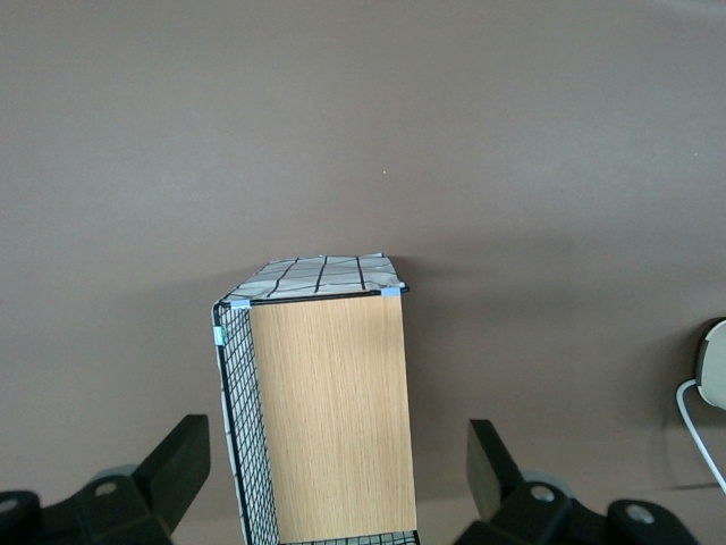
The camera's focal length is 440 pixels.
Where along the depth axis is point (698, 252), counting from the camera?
22.9 inches.
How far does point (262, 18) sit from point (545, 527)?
23.2 inches.
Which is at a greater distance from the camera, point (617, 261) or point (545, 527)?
Point (617, 261).
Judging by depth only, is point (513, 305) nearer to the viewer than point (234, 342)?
No.
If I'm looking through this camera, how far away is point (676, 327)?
23.4 inches.
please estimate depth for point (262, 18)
20.7 inches.
